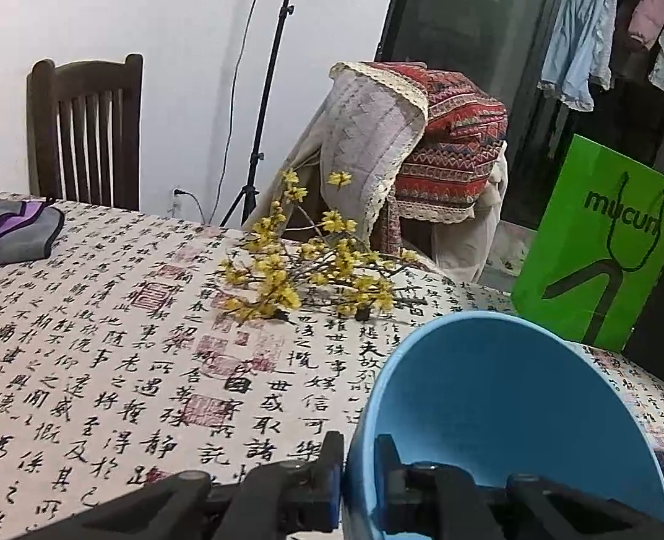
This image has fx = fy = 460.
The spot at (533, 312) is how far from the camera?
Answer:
That's 598mm.
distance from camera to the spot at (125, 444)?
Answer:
Around 302mm.
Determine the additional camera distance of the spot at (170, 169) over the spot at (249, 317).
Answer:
1063mm farther.
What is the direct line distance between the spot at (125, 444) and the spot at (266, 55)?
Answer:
My estimate is 1598mm.
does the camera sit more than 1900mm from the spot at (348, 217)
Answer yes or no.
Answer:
no
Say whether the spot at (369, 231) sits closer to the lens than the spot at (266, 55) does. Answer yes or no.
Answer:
yes
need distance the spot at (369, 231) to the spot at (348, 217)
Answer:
About 83mm, straight-line.
